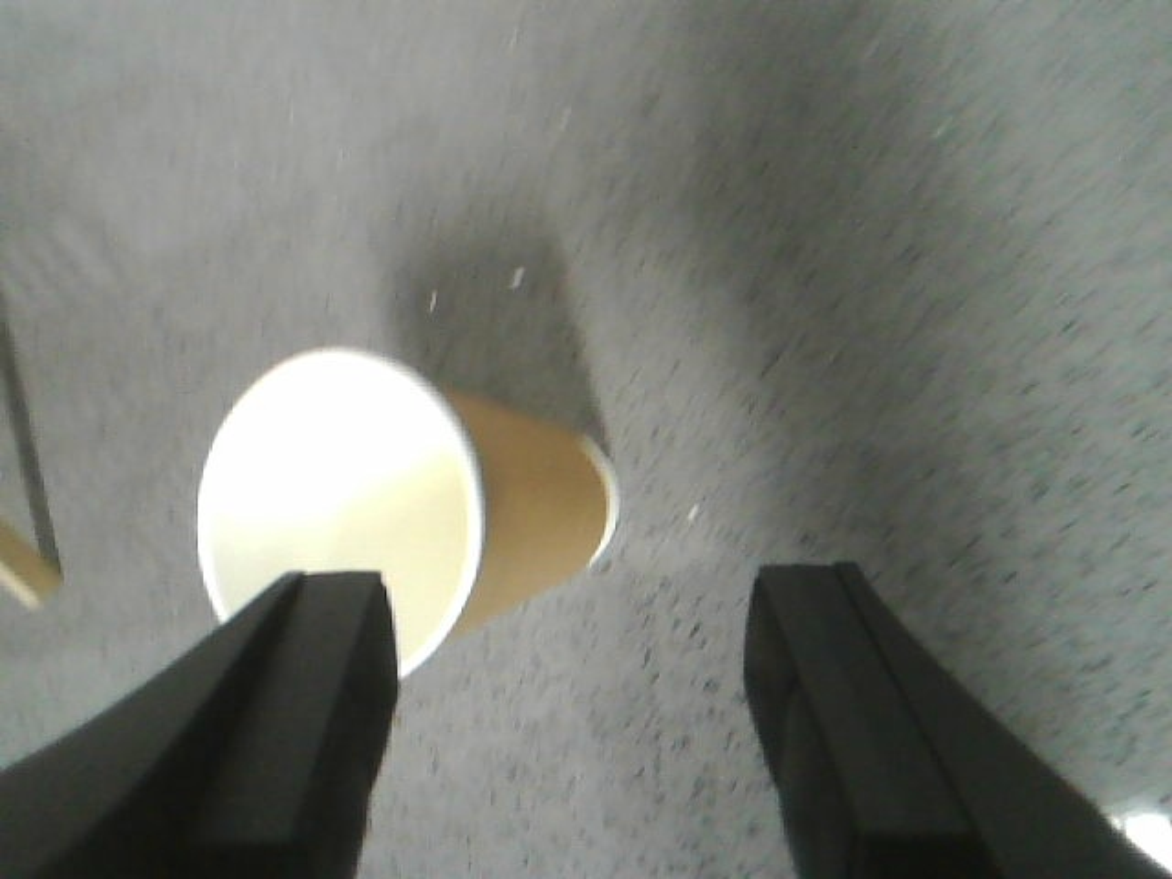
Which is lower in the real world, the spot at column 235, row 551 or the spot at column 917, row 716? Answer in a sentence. The one that's lower is the spot at column 235, row 551.
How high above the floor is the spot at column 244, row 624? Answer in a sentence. Measured up from the floor, the spot at column 244, row 624 is at 239 millimetres.
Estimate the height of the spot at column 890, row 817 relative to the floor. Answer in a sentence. Measured up from the floor, the spot at column 890, row 817 is at 237 millimetres.
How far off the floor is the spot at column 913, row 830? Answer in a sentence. Measured up from the floor, the spot at column 913, row 830 is at 238 millimetres.
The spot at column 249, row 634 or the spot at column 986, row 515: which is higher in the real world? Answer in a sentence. Of the spot at column 249, row 634 and the spot at column 986, row 515, the spot at column 249, row 634 is higher.
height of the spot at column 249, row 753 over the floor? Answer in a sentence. The spot at column 249, row 753 is 250 millimetres above the floor.
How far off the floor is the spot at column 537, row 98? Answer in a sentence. Relative to the floor, the height of the spot at column 537, row 98 is 0 millimetres.
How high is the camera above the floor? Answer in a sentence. The camera is 316 millimetres above the floor.
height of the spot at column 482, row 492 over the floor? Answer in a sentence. Relative to the floor, the height of the spot at column 482, row 492 is 124 millimetres.
